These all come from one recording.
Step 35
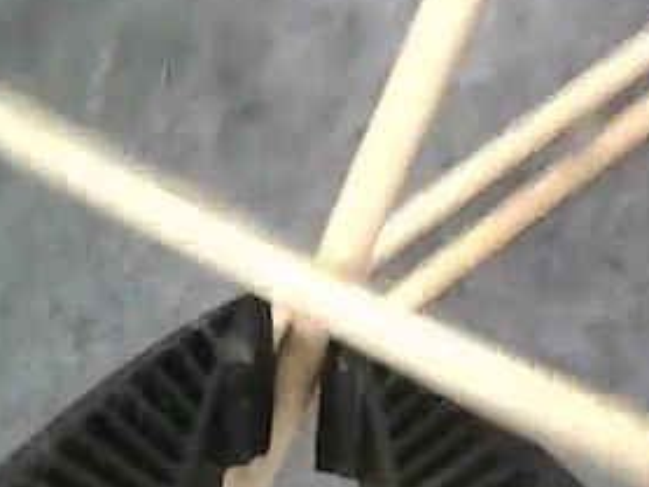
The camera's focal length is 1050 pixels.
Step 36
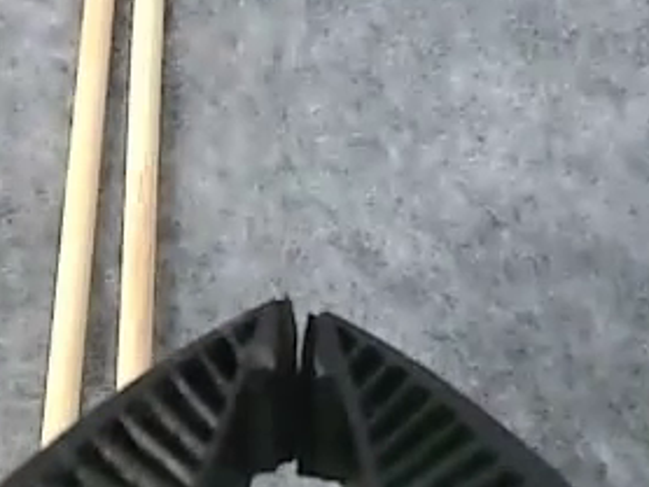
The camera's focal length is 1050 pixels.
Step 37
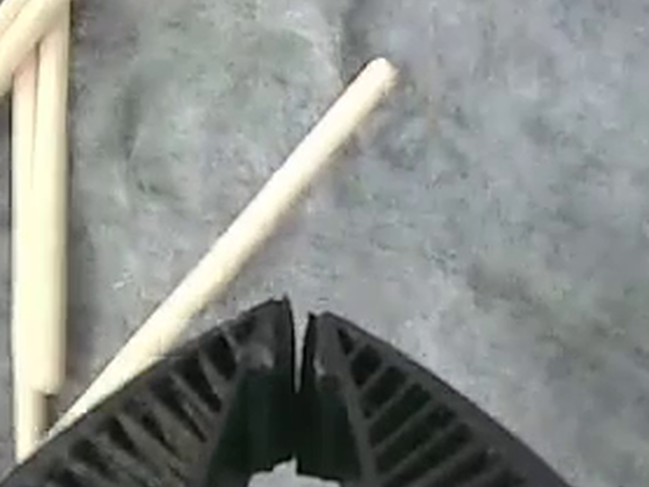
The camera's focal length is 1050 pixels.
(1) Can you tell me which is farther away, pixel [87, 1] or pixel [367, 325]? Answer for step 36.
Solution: pixel [87, 1]
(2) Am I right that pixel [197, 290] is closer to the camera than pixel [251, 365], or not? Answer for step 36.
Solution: no
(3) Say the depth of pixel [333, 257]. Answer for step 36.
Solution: 17.9 centimetres
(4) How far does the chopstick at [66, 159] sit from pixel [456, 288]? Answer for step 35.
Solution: 8.0 centimetres
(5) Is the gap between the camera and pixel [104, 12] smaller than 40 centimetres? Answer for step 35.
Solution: yes
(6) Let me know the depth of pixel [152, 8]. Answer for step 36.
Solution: 19.9 centimetres
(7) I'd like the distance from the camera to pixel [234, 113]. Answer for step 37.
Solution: 20.2 centimetres
